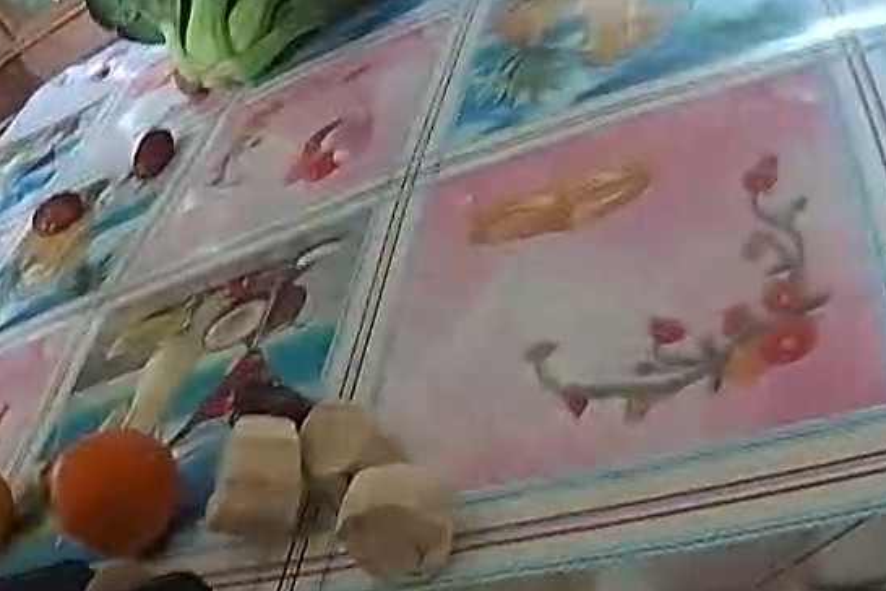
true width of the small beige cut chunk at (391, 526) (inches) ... 0.9
